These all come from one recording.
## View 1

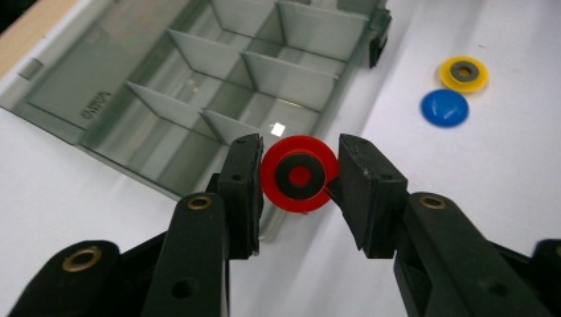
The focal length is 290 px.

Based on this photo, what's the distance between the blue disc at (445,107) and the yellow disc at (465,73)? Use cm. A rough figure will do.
3
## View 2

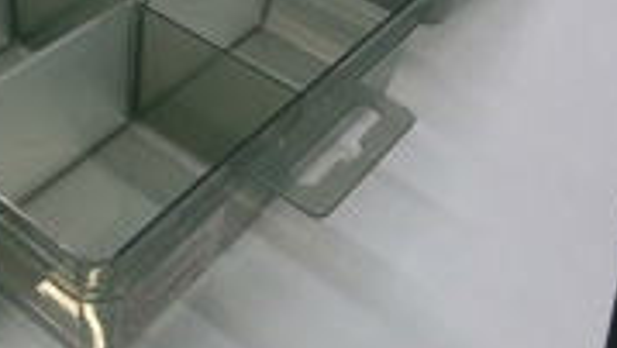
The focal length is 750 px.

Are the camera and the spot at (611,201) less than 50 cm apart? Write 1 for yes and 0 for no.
1
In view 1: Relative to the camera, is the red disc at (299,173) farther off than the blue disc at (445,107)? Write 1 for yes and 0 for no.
0
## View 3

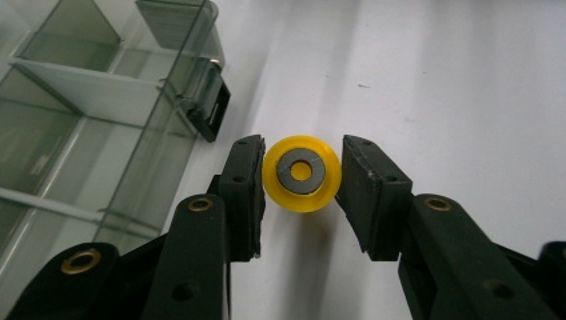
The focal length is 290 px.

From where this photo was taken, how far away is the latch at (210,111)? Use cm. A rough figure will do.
12
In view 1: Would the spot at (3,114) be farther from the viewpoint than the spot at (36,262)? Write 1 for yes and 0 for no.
1
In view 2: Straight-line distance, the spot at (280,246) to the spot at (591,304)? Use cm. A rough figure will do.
8
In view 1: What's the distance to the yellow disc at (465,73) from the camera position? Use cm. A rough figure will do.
19
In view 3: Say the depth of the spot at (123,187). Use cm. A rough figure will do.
9
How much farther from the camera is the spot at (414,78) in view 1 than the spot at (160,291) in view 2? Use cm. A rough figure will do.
5
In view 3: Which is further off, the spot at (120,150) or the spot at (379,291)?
spot at (120,150)
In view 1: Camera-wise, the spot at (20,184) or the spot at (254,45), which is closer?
spot at (254,45)
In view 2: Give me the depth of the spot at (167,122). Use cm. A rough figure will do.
19
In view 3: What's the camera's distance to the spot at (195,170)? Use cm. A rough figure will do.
13
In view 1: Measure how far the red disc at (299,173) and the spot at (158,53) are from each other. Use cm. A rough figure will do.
16
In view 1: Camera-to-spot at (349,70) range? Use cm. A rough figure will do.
17
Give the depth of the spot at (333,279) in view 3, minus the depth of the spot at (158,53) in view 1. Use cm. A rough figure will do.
-9
